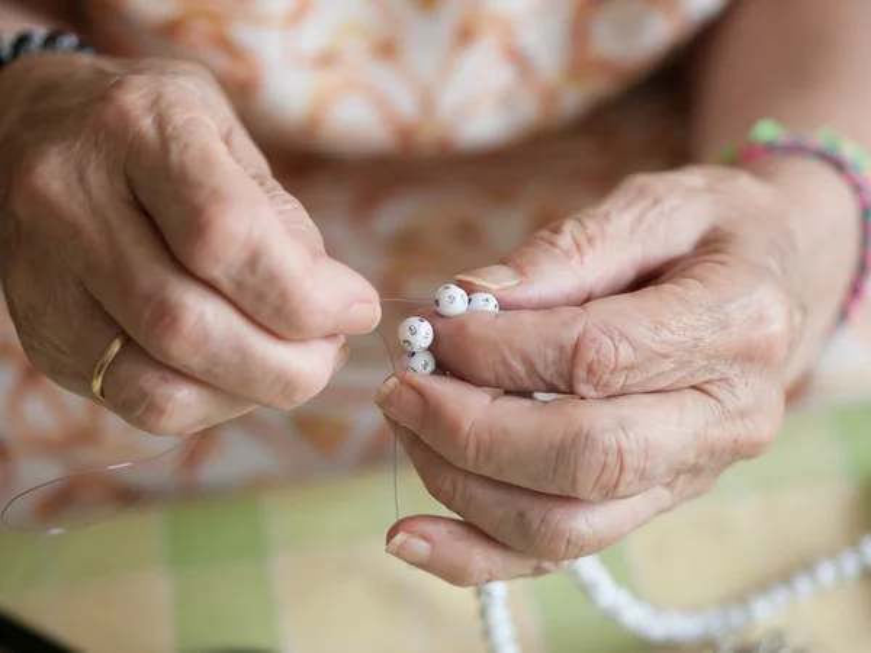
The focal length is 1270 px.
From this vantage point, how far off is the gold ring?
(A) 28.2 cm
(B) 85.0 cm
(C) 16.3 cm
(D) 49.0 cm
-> A
